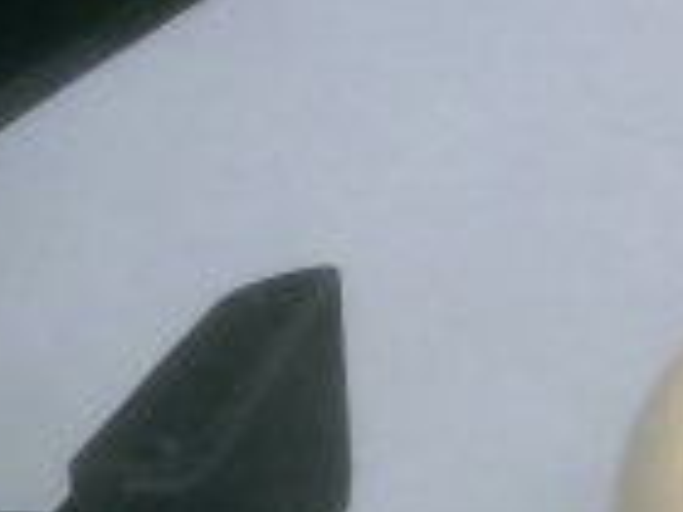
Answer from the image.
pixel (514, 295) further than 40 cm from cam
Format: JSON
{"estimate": false}
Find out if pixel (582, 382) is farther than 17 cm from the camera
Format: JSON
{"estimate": true}
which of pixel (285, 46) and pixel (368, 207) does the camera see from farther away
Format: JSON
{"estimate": "pixel (285, 46)"}
